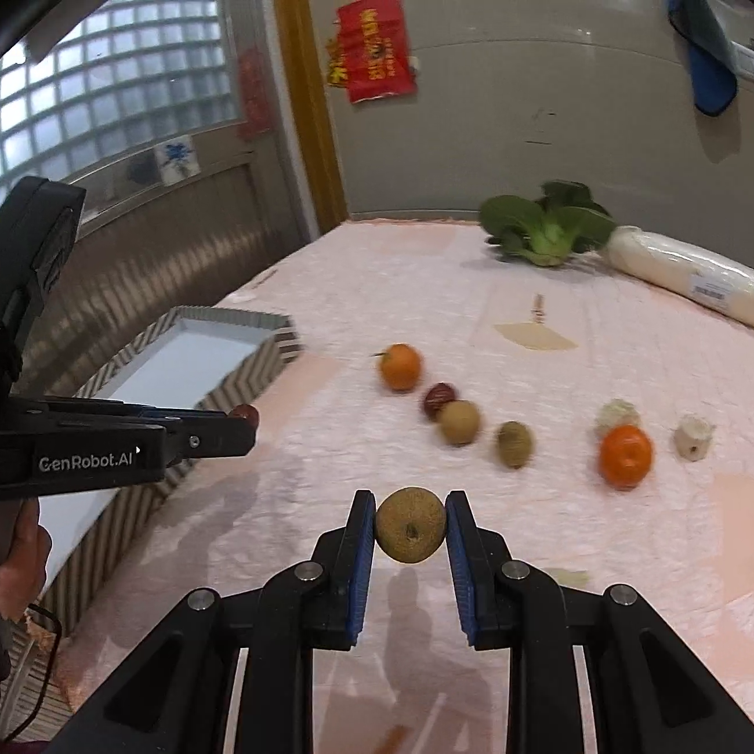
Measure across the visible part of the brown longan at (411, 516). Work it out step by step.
Actual size ≈ 2.6 cm
Endpoints: (411, 487), (411, 564)
Size in the image = 564 - 487 = 77 px
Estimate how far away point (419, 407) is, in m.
0.25
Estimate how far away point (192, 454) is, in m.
0.14
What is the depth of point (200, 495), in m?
0.21
